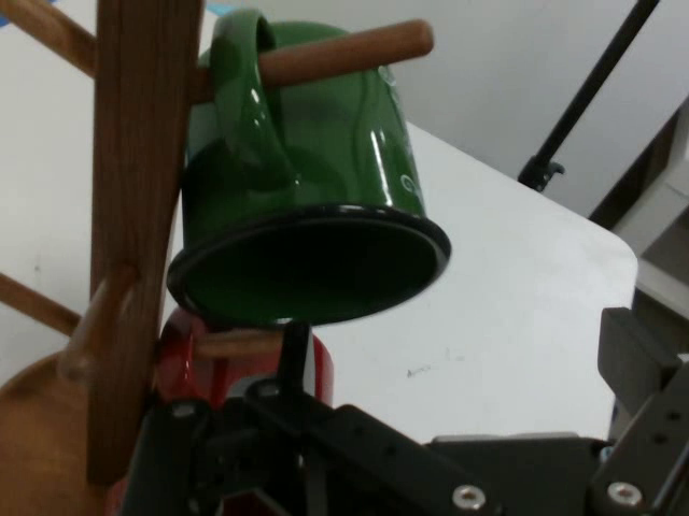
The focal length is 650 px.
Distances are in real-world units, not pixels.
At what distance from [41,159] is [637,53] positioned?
0.761m

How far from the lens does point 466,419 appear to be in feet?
1.417

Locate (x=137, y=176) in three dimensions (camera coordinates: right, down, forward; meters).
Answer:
(-0.058, -0.023, 0.183)

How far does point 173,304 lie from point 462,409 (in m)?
0.203

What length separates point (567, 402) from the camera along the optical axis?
0.464 metres

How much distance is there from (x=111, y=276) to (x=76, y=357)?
0.050 m

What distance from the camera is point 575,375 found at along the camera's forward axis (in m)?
0.483

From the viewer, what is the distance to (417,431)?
0.416 m

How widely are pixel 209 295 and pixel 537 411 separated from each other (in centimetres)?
31.2

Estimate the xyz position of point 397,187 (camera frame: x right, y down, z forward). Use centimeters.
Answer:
(1.6, -2.1, 19.5)

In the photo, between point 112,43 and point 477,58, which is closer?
point 112,43

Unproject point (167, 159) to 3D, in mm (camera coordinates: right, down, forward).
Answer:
(-49, -27, 179)

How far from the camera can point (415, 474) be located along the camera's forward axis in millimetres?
102

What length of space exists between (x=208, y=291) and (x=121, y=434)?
11.5 centimetres

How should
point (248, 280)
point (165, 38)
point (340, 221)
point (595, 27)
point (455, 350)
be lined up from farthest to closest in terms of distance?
point (595, 27) > point (455, 350) > point (248, 280) > point (340, 221) > point (165, 38)

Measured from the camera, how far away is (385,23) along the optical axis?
965 mm

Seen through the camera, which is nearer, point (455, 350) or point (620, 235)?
point (455, 350)

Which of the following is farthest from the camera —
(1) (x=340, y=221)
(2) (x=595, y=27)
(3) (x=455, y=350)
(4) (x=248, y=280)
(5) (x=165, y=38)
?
(2) (x=595, y=27)

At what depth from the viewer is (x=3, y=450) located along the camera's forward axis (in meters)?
0.327

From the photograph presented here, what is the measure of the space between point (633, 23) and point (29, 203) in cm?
55.7

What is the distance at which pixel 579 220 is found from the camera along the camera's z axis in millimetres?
619

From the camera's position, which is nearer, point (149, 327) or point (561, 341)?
point (149, 327)

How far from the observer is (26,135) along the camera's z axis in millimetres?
485
